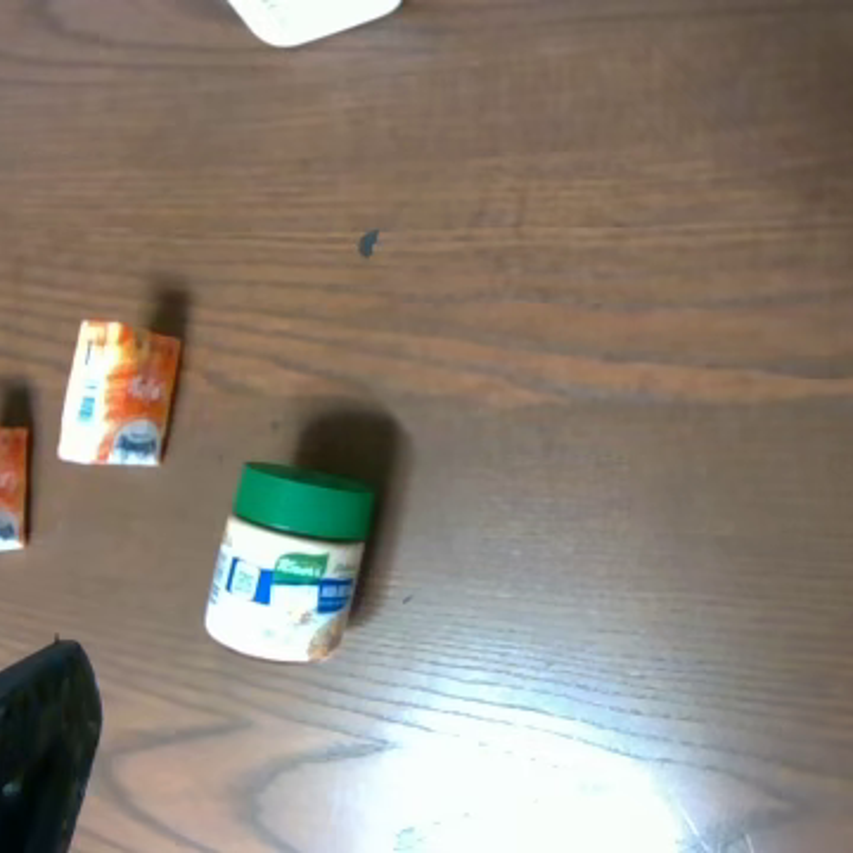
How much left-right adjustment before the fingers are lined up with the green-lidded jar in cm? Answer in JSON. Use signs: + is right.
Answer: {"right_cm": -8}
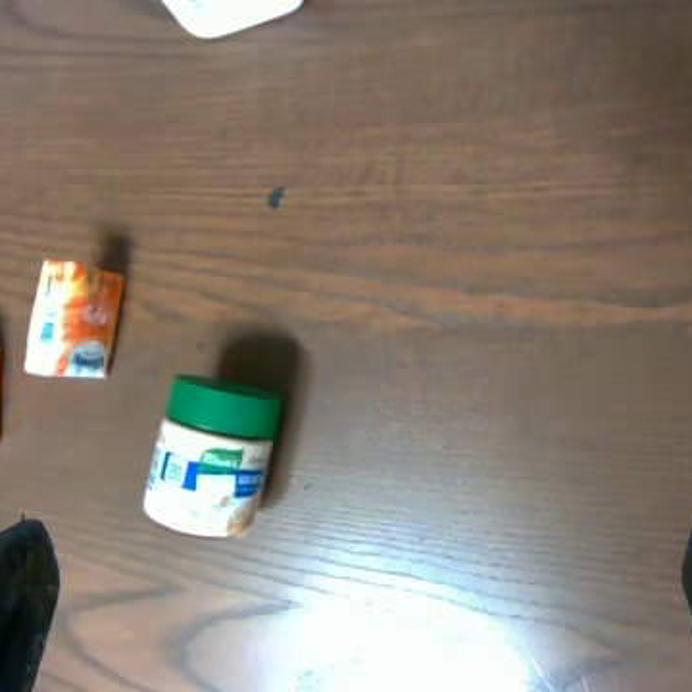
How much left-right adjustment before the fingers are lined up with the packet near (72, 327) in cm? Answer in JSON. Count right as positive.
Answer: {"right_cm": -19}
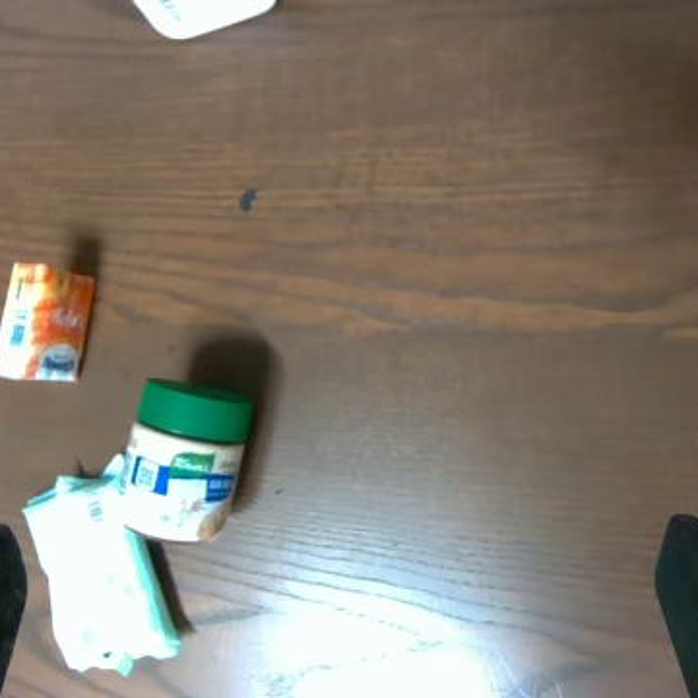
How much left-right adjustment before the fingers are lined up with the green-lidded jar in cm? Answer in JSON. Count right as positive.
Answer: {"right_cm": -8}
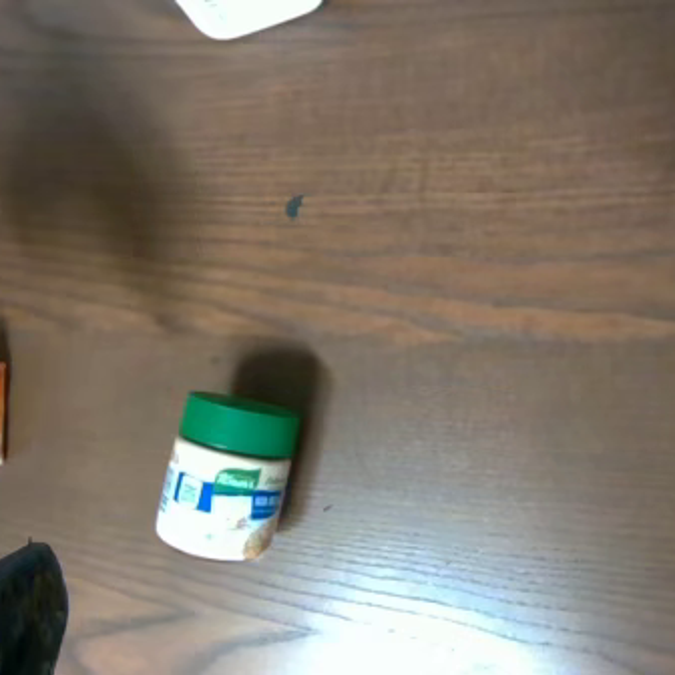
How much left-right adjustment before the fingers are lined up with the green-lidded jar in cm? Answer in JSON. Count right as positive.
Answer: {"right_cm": -8}
